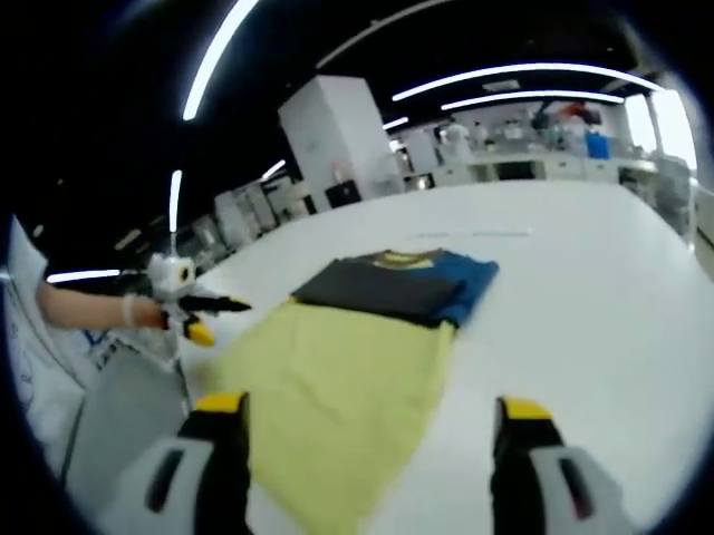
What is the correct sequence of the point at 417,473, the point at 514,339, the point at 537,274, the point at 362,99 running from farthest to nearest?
the point at 362,99
the point at 537,274
the point at 514,339
the point at 417,473

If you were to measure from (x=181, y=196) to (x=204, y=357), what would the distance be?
580.3cm

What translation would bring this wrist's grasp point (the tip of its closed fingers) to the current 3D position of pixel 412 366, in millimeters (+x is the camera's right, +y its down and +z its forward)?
(33, 23, 94)

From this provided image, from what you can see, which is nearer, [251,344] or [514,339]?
[514,339]

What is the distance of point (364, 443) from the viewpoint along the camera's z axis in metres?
0.164

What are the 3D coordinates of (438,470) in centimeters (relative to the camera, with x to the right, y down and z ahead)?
(5.1, 13.2, 12.5)

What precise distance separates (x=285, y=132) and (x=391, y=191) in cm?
192.1

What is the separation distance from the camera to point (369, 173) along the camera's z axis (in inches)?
111.64

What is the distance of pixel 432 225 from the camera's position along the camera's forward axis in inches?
22.50

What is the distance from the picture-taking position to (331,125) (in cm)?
240.8

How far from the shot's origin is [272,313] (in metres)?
0.430

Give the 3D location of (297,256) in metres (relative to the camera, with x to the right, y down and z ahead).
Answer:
(-0.236, -0.105, 0.758)

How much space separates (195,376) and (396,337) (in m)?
0.374

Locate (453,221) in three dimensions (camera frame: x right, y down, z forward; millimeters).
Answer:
(220, -171, 555)

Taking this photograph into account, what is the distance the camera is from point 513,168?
7.840 feet

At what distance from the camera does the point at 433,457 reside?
136 millimetres

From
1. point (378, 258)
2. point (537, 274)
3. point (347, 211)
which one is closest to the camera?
point (537, 274)

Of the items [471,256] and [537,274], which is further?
[471,256]

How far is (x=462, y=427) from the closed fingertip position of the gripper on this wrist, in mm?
86

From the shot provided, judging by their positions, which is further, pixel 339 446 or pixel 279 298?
pixel 279 298

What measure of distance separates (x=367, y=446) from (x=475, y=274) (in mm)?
265

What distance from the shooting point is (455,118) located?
202.65 inches

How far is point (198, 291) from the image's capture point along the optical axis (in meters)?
0.355

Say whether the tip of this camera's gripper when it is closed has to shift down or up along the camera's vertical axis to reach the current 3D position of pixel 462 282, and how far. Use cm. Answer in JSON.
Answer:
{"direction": "up", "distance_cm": 6.3}

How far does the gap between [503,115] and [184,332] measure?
292.37 inches

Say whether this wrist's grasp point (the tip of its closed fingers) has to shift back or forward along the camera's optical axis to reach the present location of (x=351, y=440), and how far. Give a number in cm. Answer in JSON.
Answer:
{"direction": "forward", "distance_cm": 4.2}

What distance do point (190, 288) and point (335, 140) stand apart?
2901 mm
